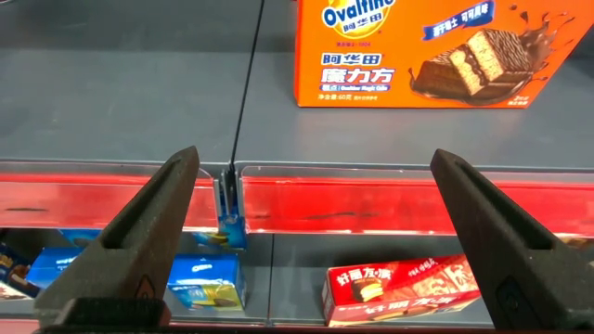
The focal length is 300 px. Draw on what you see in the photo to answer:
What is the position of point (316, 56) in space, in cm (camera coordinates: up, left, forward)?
(7.5, -1.4, 20.4)

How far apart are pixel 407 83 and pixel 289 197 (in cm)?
12.1

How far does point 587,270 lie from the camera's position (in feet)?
0.232

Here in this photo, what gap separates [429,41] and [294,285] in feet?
1.581

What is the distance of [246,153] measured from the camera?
209 mm

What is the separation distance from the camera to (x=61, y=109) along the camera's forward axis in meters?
0.234

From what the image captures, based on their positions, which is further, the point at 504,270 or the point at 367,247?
the point at 367,247

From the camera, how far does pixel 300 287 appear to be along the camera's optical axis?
1.835ft

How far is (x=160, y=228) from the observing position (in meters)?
0.085

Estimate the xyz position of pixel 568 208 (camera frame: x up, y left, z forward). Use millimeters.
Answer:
(-30, -196, 215)

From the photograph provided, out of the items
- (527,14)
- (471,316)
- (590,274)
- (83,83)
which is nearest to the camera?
(590,274)

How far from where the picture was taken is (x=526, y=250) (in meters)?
0.076

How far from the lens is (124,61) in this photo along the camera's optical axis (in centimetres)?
27.4

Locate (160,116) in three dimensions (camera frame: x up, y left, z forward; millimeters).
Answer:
(38, 104, 231)

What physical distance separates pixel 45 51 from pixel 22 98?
69mm

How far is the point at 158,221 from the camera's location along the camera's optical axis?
0.277ft

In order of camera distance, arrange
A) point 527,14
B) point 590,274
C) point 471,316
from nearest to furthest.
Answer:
point 590,274 → point 527,14 → point 471,316

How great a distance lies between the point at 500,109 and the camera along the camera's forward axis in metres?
0.242

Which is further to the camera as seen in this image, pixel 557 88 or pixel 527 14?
pixel 557 88

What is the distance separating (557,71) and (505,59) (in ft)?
0.384

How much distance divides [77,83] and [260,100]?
0.157m

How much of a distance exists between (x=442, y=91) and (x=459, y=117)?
2.6cm
